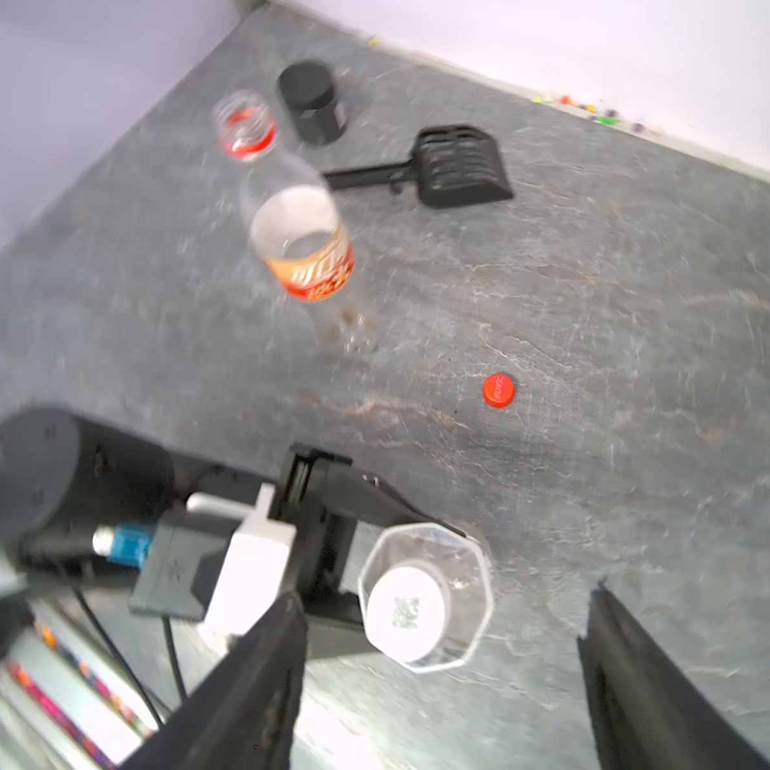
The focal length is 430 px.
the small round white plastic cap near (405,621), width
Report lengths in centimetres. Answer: About 2.9 centimetres, judging by the image.
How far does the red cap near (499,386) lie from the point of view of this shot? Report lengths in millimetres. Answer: It's 411 millimetres away.
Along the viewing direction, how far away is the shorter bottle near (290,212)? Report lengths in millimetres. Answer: It's about 272 millimetres away.
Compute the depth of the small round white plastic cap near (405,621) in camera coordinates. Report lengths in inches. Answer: 6.2 inches.
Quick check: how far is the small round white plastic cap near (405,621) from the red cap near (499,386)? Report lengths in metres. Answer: Straight line: 0.274 metres.
